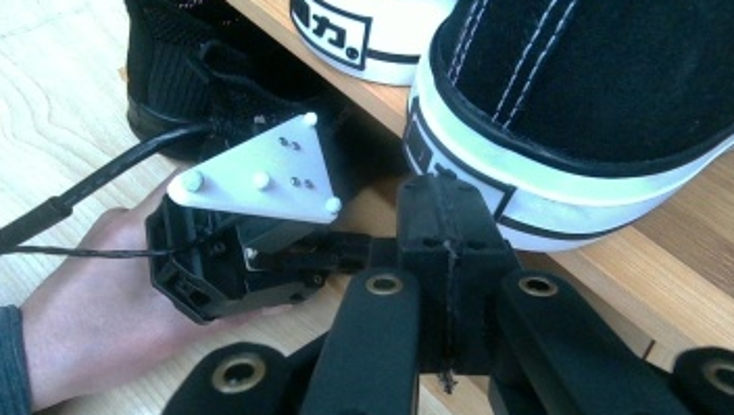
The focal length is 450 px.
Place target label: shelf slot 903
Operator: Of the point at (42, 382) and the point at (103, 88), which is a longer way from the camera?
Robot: the point at (103, 88)
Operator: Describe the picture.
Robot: A hand holds a black device with a white triangular plate near a black gripper, with white and black shoes around a wooden shelf.
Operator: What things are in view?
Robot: Shoes, a hand, a black device, a cable, a gripper, a wooden shelf
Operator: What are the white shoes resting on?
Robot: The white shoes are on a wooden shelf.
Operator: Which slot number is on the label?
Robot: Slot 903
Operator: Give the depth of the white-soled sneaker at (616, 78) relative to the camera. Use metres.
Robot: around 0.090 meters
